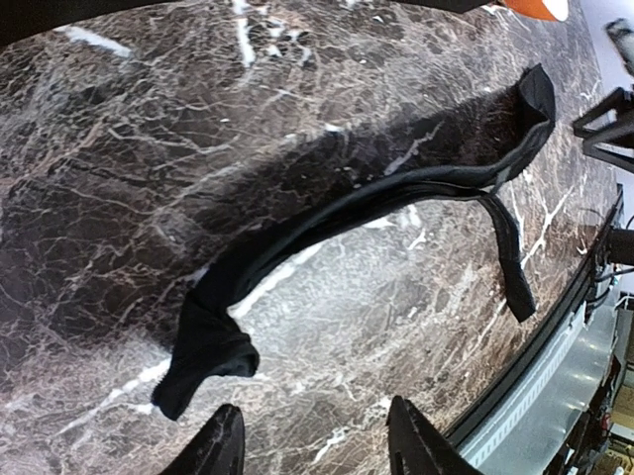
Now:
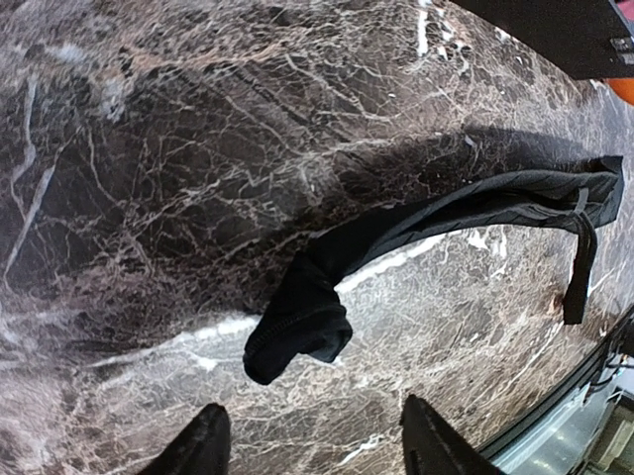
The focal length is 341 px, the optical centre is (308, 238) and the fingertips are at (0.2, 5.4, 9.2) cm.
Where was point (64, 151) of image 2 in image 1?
out of view
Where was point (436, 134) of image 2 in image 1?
[287, 137]
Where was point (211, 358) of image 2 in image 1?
[146, 403]
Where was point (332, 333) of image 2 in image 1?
[238, 361]
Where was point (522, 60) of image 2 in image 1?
[382, 18]
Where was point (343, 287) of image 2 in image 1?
[237, 312]
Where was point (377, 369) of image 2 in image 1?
[309, 373]
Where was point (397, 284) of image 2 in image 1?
[294, 293]
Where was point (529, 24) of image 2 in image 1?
out of view
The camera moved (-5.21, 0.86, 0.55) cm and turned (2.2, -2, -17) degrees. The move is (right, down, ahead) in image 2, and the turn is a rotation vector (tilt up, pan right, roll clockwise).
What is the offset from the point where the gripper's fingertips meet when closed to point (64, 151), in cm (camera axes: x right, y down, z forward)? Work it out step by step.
Match in image 1: out of view, so can't triangulate
Estimated depth ~ 9.2 cm
Right of the camera ~ -8.2 cm
Down from the camera ~ -2.9 cm
From the fingertips = (right, down, depth) - fingertips = (-8.2, -2.9, 9.2) - (0.2, 5.4, 9.2) = (-8.4, -8.3, 0.0) cm
Between the fingers? no
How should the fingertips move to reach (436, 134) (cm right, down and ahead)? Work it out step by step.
Match in image 1: (287, 137)
Lens distortion: too large to triangulate
Estimated depth ~ 15.0 cm
Right of the camera ~ 6.1 cm
Down from the camera ~ -5.0 cm
From the fingertips = (right, down, depth) - fingertips = (6.1, -5.0, 15.0) - (0.2, 5.4, 9.2) = (5.9, -10.4, 5.8) cm
Between the fingers? no
